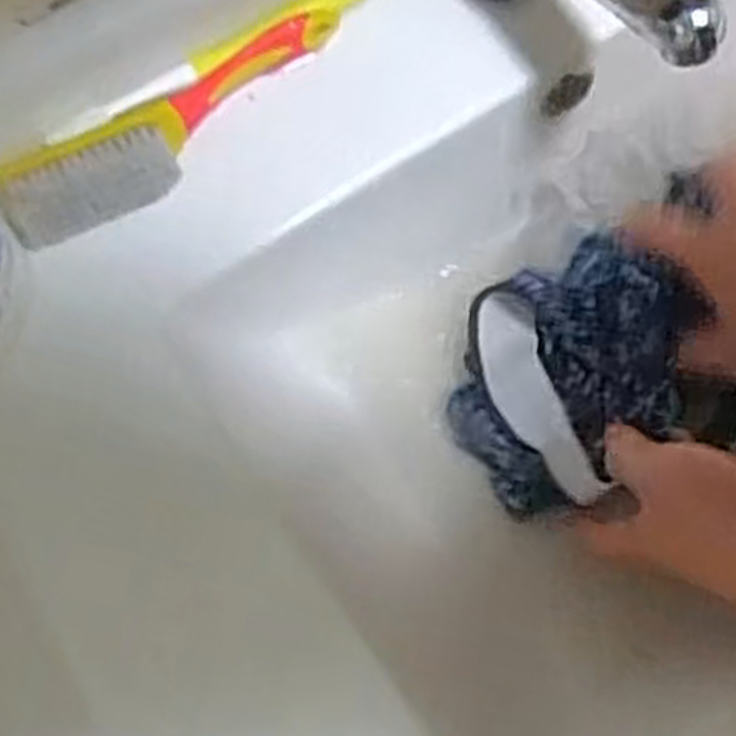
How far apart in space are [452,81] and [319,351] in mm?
195

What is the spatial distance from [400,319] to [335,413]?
0.240 ft

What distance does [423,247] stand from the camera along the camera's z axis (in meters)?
0.622

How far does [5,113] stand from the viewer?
50.2 cm

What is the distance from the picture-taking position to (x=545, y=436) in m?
0.580

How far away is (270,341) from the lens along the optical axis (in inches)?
22.73

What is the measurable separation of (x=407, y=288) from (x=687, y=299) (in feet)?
0.500

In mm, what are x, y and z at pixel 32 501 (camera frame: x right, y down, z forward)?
(-146, 59, 486)

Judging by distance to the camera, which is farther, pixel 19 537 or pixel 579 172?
pixel 579 172

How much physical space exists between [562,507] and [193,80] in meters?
0.277

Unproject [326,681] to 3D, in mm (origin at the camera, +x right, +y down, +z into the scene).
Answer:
(-18, 141, 485)

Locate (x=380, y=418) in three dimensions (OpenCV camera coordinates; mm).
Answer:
(7, 27, 582)

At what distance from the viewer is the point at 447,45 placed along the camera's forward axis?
658 mm

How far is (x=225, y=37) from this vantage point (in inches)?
20.81

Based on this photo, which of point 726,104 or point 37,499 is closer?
point 37,499

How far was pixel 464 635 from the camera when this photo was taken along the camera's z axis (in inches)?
20.03

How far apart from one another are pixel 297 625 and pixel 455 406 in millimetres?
161

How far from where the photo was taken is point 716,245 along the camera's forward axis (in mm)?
596

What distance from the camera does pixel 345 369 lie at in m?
0.589

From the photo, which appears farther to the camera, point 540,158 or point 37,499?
point 540,158

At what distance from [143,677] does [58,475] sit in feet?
0.323
